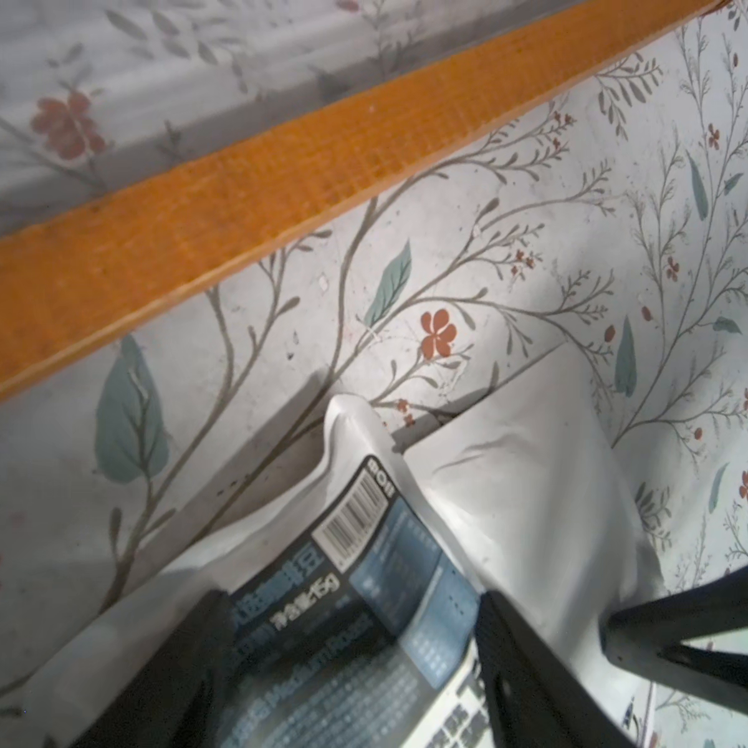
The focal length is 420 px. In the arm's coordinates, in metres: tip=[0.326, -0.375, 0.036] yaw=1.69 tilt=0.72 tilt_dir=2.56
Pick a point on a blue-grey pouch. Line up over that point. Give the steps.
Blue-grey pouch: at (407, 564)
Spot straight below the gripper: (341, 602)
Error right in the image ≈ 0.020 m
Error up in the image ≈ 0.004 m
Image right, in the arm's axes = (cos(yaw), sin(yaw)) = (cos(1.69), sin(1.69)) = (-0.119, 0.993)
Image up, in the arm's axes = (-sin(yaw), cos(yaw)) = (-0.993, -0.119)
Move = error right × image right + error up × image up = 0.020 × (-0.119, 0.993) + 0.004 × (-0.993, -0.119) = (-0.006, 0.019) m
New position = tip + move = (0.326, -0.375) + (-0.006, 0.019) = (0.320, -0.356) m
Length of the move = √((-0.006)² + 0.019²) = 0.01992 m
Lined up to begin with (within 0.02 m)? 0.01992 < 0.02, so yes
